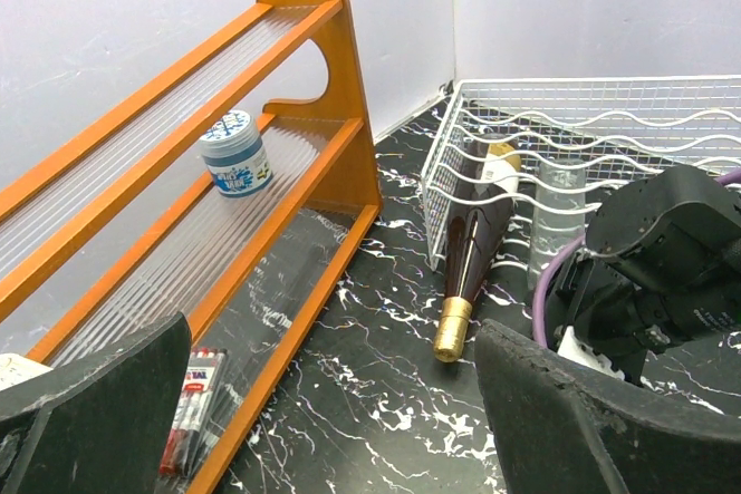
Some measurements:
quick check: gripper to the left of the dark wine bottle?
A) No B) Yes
B
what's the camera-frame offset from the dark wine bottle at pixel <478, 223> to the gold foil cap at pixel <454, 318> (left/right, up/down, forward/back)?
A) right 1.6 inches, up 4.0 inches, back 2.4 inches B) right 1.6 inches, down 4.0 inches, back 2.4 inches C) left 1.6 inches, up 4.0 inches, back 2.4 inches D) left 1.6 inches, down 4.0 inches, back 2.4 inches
D
